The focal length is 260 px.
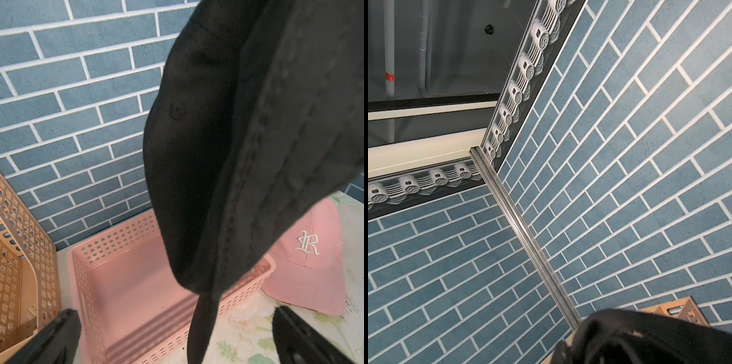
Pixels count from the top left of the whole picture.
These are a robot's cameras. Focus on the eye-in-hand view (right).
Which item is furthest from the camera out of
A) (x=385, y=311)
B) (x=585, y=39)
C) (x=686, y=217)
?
(x=385, y=311)

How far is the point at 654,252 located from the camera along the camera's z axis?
0.526m

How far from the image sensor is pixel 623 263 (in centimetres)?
59.8

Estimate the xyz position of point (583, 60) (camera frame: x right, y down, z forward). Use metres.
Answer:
(0.074, -0.230, 0.539)

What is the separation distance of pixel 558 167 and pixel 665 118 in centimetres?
30.3

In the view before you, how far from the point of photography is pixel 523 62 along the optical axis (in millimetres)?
667

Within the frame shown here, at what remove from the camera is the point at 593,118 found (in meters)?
0.558

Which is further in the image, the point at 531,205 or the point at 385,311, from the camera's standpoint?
the point at 531,205

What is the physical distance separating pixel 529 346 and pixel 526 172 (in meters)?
0.467

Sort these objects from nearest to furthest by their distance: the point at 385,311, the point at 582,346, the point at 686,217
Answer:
the point at 582,346
the point at 686,217
the point at 385,311

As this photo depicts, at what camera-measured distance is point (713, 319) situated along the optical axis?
1.526 ft

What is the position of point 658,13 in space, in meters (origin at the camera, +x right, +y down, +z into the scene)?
(0.176, -0.251, 0.416)

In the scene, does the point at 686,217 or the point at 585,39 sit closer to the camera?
the point at 686,217

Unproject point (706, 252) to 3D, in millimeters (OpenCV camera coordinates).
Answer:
(295, 122, 444)

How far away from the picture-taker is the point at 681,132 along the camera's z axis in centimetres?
42.9

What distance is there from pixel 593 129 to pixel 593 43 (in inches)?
6.00

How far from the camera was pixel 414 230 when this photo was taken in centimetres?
72.7

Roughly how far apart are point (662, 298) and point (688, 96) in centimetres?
40.1

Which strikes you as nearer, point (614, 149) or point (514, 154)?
point (614, 149)

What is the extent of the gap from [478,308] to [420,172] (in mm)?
407

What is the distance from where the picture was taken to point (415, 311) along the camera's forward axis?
2.085ft

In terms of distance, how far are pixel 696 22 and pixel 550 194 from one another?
484 mm

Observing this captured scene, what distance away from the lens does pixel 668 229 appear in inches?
19.29
